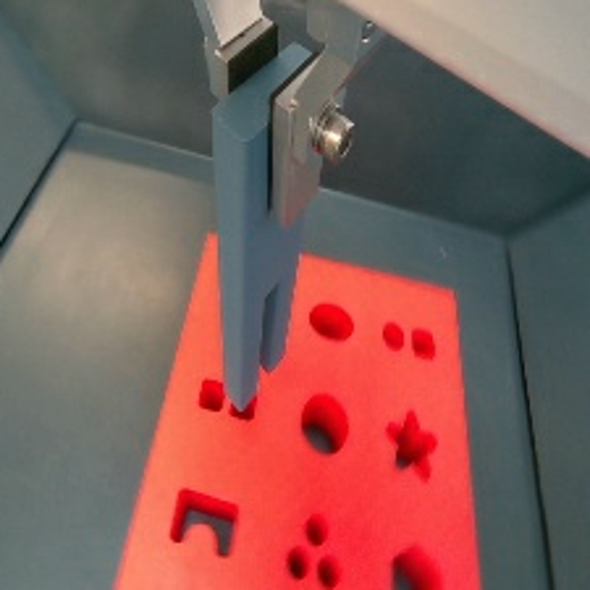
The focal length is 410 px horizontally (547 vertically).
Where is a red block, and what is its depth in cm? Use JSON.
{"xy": [232, 504], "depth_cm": 28.3}
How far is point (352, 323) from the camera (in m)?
0.350
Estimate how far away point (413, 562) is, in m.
0.282
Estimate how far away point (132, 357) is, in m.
0.381
